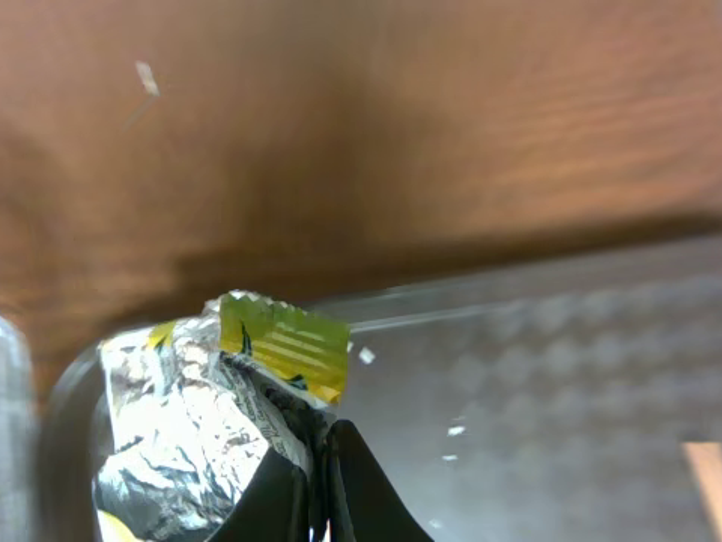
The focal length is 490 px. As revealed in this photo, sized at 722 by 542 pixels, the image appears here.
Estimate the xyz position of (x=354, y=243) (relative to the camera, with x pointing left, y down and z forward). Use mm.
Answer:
(3, -11, 194)

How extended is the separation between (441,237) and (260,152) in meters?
0.080

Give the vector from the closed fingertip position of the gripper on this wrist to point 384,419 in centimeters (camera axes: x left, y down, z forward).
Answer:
(-1.8, 2.1, 8.8)

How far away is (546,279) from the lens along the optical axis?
0.191 m

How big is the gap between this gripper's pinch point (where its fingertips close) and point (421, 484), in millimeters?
102

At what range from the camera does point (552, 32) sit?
0.209 m

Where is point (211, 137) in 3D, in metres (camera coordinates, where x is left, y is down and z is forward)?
(0.062, -0.055, 0.197)

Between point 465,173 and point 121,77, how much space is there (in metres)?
0.149

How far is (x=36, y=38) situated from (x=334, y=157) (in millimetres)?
141

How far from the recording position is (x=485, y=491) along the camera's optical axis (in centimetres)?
18.1

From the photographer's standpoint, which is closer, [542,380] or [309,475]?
[309,475]

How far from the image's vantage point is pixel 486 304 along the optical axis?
0.190 m

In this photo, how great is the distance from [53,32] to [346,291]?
170 millimetres

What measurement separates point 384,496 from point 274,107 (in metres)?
0.171

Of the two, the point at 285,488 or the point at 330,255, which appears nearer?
the point at 285,488

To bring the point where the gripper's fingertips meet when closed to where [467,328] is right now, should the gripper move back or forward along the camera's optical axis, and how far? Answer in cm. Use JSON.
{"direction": "forward", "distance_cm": 9.3}

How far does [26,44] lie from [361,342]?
7.56 inches

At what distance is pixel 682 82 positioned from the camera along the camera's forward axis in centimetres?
20.9

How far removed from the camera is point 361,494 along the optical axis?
0.064 metres

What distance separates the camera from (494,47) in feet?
0.679

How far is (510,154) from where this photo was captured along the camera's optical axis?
202 millimetres

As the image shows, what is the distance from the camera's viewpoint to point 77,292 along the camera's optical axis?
0.186 m

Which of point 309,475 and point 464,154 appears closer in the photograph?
point 309,475

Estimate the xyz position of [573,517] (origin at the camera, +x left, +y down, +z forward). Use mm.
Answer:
(-76, 89, 181)

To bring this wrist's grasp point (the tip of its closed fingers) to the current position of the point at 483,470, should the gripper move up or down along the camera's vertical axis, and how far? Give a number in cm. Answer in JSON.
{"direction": "down", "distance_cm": 3.9}
